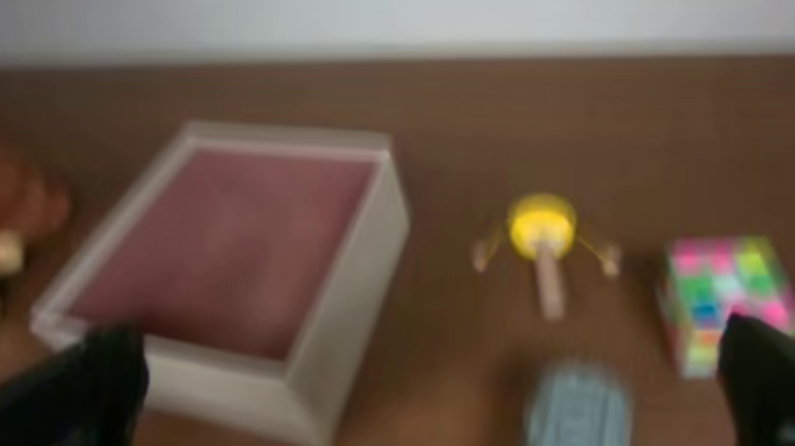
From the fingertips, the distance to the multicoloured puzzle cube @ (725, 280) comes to 31.9 centimetres.
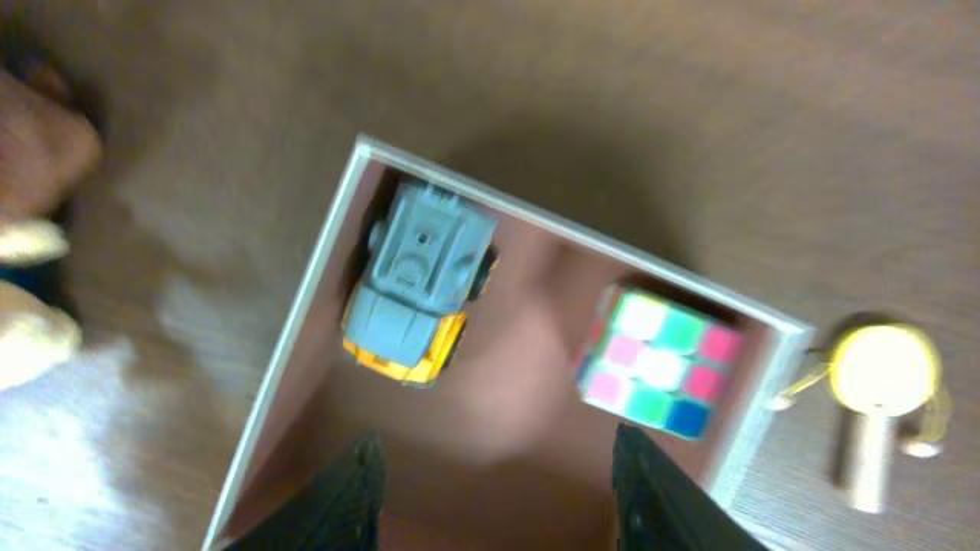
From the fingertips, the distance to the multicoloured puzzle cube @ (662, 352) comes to 16.1 centimetres.
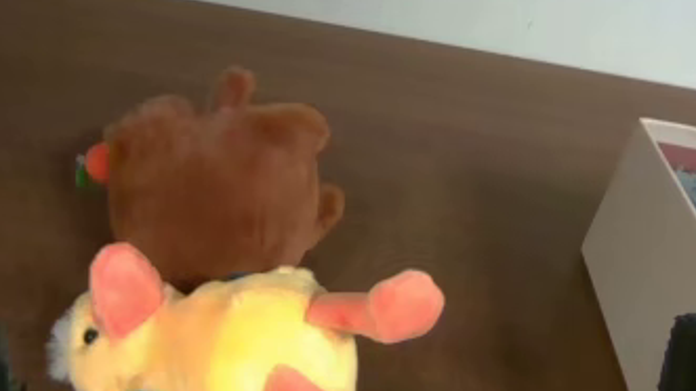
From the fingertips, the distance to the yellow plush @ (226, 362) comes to 13.8 centimetres.
